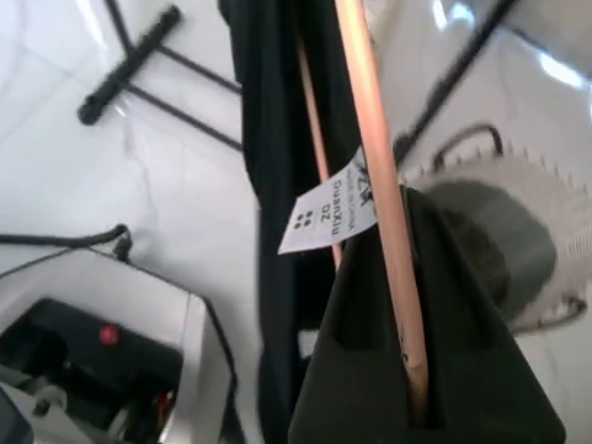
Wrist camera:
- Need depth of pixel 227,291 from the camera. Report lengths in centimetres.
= 116.5
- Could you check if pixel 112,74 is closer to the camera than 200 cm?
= Yep
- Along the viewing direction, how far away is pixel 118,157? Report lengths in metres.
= 1.230
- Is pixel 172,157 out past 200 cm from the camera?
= Nope
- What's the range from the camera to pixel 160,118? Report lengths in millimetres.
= 1270
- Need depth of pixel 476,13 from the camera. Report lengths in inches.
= 56.3
